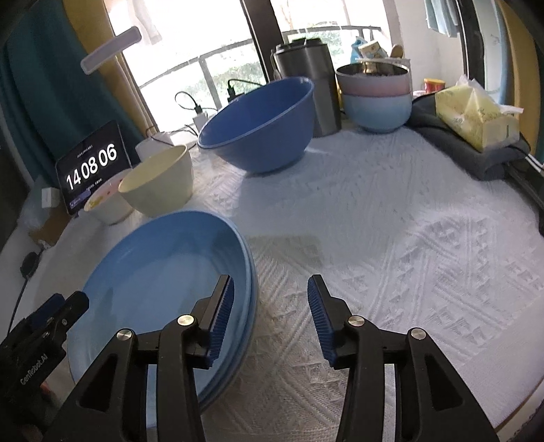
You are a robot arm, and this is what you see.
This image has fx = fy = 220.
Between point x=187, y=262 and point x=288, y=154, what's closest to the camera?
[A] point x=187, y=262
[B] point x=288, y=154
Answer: A
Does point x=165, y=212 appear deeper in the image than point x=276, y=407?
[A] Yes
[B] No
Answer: A
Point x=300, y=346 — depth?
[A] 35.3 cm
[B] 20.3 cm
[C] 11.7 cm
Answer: C
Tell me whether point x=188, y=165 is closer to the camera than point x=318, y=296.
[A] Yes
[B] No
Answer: B
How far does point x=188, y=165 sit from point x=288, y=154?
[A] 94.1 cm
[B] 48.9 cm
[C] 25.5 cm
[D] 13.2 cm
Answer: D
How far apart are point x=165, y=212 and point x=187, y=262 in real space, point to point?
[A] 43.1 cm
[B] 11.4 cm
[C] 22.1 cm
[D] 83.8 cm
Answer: B
